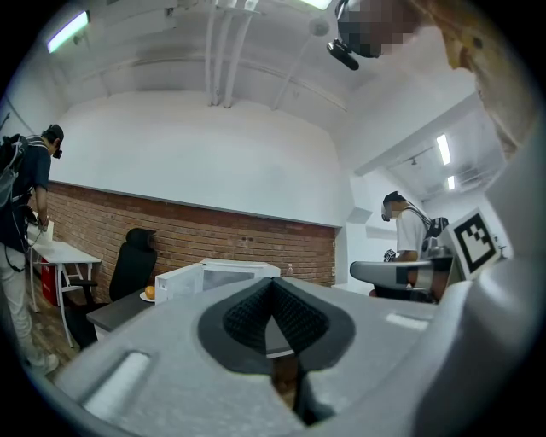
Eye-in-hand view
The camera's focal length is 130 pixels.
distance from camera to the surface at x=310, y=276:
4.4 ft
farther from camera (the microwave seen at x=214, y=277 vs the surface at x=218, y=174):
the surface at x=218, y=174
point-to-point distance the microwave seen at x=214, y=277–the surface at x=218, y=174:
2.9 ft
